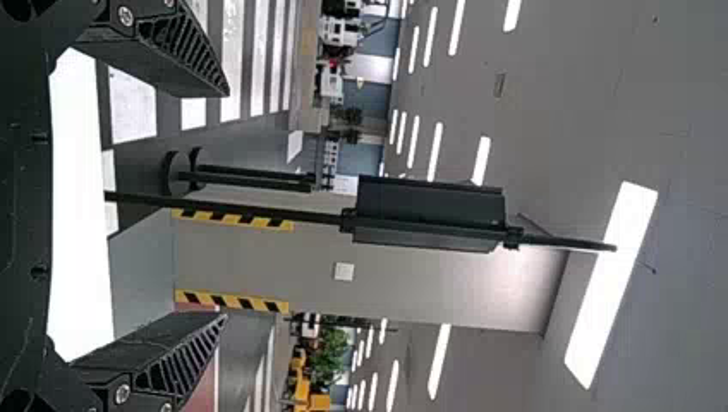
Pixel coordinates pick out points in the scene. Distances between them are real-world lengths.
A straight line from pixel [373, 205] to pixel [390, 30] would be 10.24 m long.
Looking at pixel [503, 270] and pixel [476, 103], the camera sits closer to pixel [503, 270].
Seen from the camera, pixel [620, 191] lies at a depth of 2.13 m.
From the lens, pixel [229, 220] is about 2.35 m away.
